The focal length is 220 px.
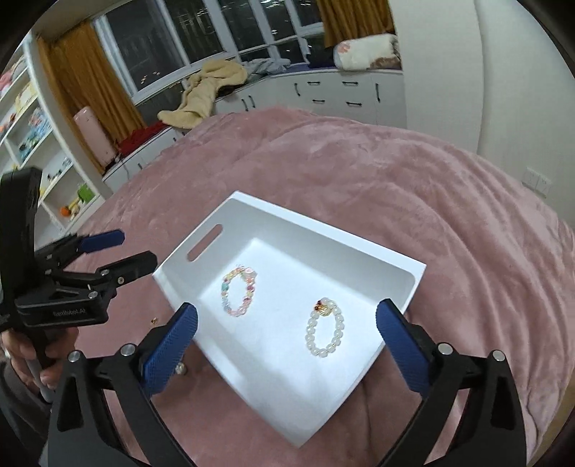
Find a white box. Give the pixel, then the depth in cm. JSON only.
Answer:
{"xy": [406, 277], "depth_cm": 17.8}

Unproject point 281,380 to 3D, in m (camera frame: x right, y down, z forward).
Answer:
(-0.008, 0.176, 0.232)

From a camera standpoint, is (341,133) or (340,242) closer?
(340,242)

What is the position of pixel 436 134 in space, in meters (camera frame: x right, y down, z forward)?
(0.698, -0.490, 0.776)

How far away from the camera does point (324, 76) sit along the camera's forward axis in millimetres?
1338

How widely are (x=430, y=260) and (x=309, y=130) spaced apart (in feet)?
1.711

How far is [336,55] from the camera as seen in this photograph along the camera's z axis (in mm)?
1079

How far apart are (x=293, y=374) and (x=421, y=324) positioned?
167 mm

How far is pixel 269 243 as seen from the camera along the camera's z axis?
365mm

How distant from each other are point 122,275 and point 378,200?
366mm

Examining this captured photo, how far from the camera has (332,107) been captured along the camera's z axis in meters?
1.527

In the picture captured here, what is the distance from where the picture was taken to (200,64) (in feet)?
5.469

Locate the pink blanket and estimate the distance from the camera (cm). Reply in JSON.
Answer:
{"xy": [431, 172], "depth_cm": 34.4}

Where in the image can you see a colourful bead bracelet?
(239, 293)

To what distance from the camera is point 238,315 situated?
0.310 metres

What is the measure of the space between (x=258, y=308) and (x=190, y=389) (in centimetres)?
16.9

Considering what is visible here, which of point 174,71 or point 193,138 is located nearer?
point 193,138

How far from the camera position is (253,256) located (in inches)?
14.89

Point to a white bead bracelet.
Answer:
(326,332)

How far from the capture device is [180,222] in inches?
18.68

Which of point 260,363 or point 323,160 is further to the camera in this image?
point 323,160
